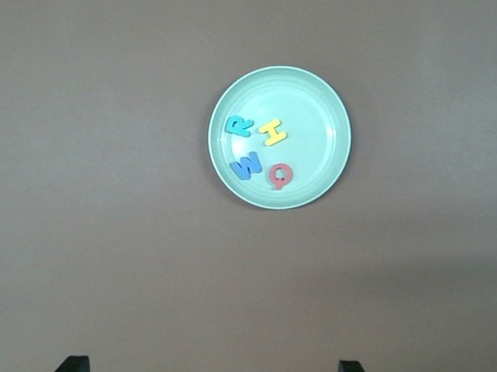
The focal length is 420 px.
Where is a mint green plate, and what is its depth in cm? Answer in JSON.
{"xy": [289, 93], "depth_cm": 60.4}
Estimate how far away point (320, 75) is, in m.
0.606
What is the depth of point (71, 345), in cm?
66.5
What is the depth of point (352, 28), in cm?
59.8
